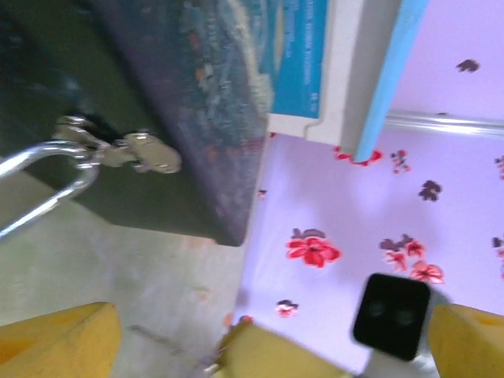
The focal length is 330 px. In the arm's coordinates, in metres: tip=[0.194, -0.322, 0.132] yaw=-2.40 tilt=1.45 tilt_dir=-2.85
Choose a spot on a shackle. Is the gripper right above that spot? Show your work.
Shackle: pixel (38, 175)
Spot straight below the gripper: left of the picture
Offset right in the picture ~ 0.044 m
Offset up in the picture ~ -0.017 m
Picture right, in the arm's axes = (cos(yaw), sin(yaw)) = (cos(-2.40), sin(-2.40)) = (-0.737, -0.675)
Picture up, in the arm's axes = (-sin(yaw), cos(yaw)) = (0.675, -0.737)
Move = offset right * picture right + offset up * picture up = 0.044 * (-0.737, -0.675) + (-0.017) * (0.675, -0.737) = (-0.044, -0.017) m
Target = tip + move = (0.194, -0.322) + (-0.044, -0.017) = (0.150, -0.339) m
Length of the move = sqrt((-0.044)**2 + (-0.017)**2) = 0.047 m
Lined up (within 0.02 m)? 0.047 >= 0.02, so no
